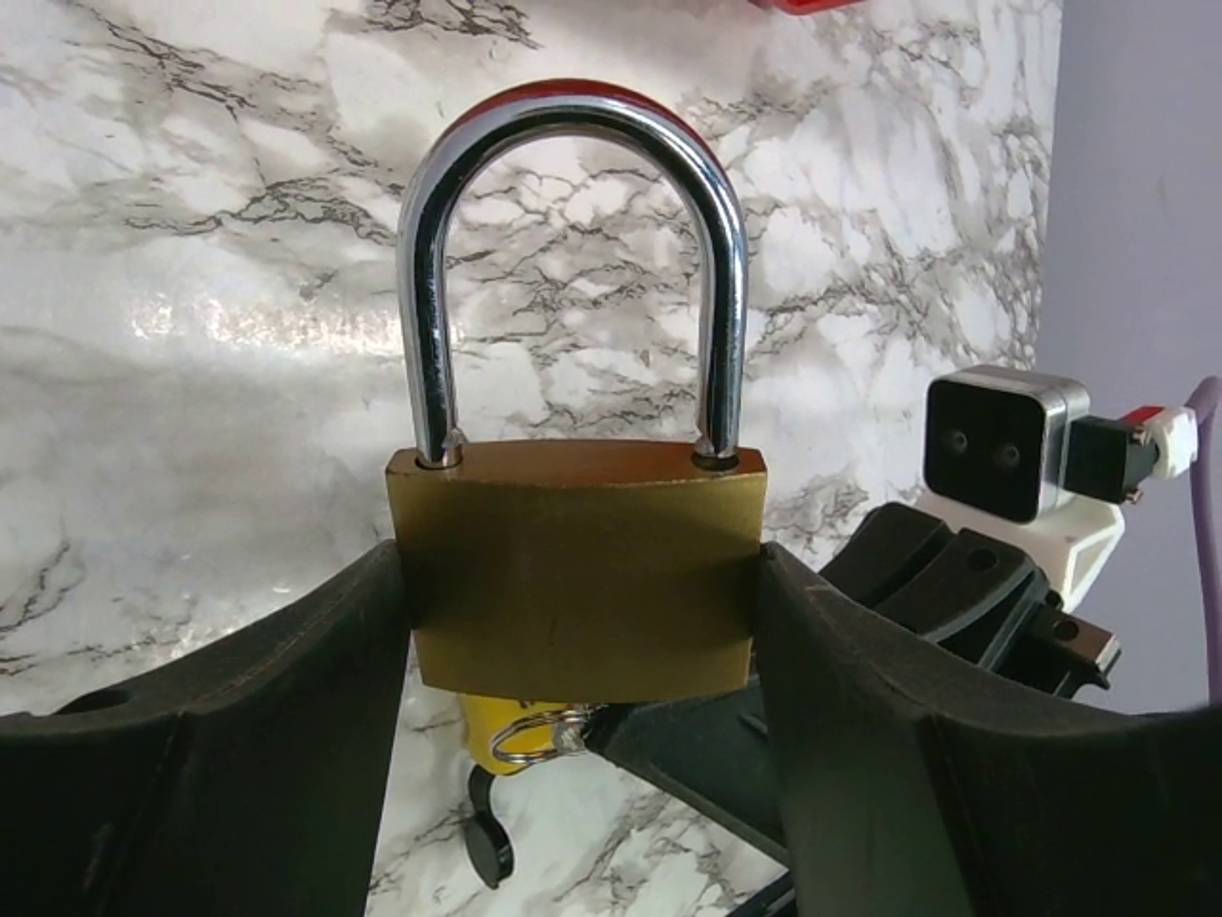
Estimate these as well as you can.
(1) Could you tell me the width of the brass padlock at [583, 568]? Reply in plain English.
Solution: 5.6 cm
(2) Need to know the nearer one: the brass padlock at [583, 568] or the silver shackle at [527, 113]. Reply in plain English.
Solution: The silver shackle.
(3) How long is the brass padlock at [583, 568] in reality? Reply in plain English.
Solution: It's about 10.7 cm long.
